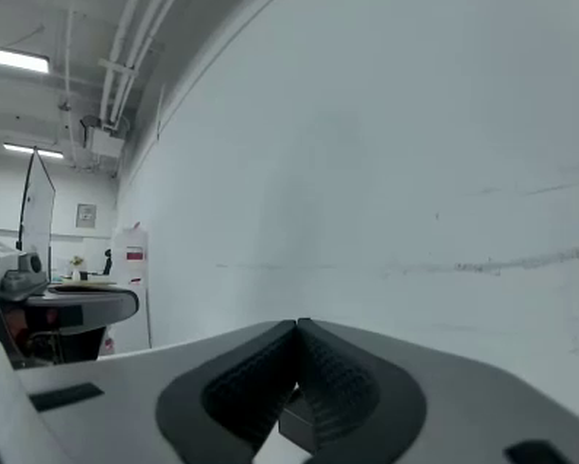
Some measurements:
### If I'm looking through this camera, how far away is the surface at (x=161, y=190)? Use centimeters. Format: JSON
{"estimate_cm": 142.4}

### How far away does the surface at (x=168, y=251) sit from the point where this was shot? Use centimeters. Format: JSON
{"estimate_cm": 122.5}

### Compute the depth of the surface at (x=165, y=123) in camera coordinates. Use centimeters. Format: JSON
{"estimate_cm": 155.5}

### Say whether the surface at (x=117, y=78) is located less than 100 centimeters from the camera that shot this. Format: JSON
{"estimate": false}

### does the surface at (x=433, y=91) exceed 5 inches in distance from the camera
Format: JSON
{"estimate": true}

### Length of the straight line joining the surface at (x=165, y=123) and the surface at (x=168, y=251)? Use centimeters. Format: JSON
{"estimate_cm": 109.9}

